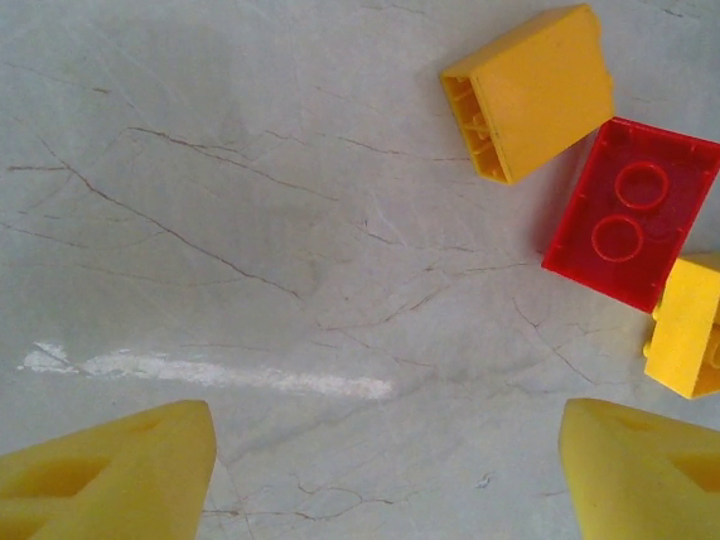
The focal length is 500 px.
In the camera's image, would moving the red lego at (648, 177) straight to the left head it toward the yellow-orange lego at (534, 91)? yes
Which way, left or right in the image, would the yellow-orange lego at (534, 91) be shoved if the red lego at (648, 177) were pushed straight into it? left
